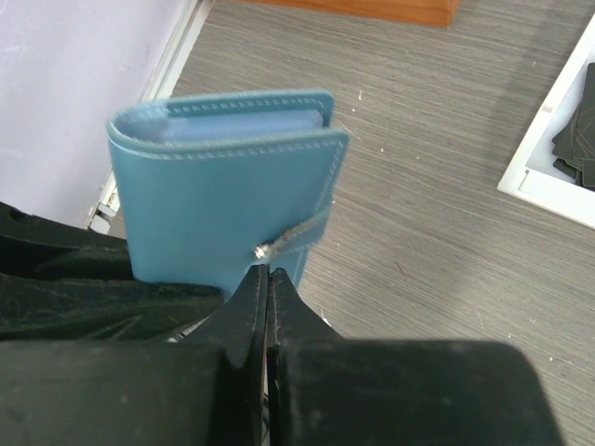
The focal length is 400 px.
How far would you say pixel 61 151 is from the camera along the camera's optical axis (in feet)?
1.72

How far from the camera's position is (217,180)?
0.12 metres

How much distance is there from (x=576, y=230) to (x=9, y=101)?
596 mm

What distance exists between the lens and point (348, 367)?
1.30 inches

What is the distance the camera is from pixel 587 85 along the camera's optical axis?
0.36m

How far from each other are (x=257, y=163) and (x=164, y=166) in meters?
0.03

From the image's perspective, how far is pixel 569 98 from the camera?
36.8 centimetres

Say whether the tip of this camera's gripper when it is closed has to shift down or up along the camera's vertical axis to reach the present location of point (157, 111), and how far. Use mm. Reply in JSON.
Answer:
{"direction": "up", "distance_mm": 54}

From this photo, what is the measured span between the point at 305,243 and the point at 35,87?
0.47m

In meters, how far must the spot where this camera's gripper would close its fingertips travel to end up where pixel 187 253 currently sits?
0.03

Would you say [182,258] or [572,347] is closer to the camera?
[182,258]

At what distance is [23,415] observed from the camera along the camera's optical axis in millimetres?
29

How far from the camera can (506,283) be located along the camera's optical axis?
1.208 feet

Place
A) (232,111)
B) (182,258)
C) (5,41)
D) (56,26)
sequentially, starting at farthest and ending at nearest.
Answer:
(56,26) > (5,41) > (182,258) > (232,111)

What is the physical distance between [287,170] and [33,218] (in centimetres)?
9.8

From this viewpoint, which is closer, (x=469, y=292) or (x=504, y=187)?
(x=504, y=187)

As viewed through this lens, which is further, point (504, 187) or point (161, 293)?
point (504, 187)

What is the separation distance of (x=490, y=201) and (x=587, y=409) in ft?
0.61

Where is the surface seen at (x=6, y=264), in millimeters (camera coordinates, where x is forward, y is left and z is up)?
(135, 103, -15)

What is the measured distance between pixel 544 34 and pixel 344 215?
0.25 meters

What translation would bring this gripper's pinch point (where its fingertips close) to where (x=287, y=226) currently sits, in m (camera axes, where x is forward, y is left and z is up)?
(0.002, -0.008, 0.019)

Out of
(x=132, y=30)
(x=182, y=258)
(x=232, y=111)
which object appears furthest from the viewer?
(x=132, y=30)

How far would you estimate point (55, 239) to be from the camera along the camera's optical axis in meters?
0.14

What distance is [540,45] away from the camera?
38.7cm

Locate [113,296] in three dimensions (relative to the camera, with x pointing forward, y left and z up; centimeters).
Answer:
(14.2, 6.7, -2.7)

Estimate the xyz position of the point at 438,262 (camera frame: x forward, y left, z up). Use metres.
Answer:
(0.389, -0.133, -0.038)

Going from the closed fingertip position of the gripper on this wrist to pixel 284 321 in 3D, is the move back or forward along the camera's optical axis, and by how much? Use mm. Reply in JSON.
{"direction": "back", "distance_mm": 57}
